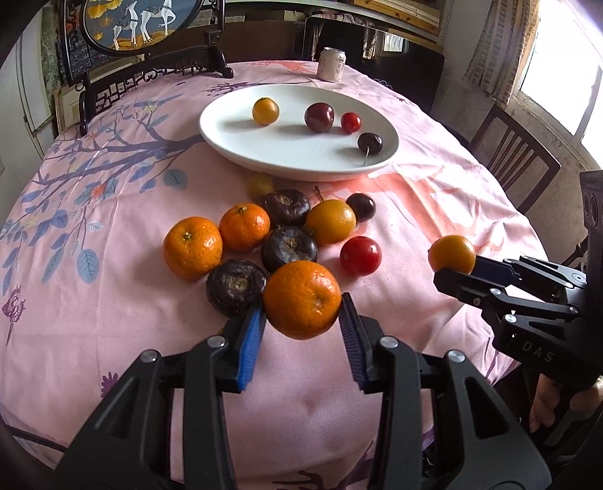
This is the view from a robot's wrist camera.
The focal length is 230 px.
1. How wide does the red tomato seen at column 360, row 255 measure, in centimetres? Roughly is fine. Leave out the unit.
3
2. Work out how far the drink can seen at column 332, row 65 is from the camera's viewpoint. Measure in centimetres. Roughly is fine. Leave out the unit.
44
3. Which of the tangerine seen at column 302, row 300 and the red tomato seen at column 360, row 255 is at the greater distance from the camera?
red tomato
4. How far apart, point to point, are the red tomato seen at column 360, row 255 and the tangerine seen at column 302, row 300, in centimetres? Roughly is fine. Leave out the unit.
7
